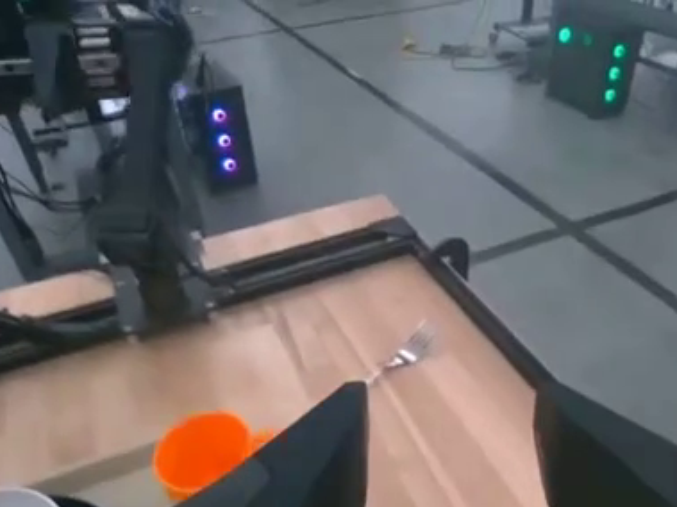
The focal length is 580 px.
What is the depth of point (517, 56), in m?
4.307
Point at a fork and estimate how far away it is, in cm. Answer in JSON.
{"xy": [413, 350], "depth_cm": 73.6}
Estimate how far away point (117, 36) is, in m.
0.450
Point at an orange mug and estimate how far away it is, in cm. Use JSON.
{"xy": [211, 443], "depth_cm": 54.7}
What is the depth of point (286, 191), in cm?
293.9
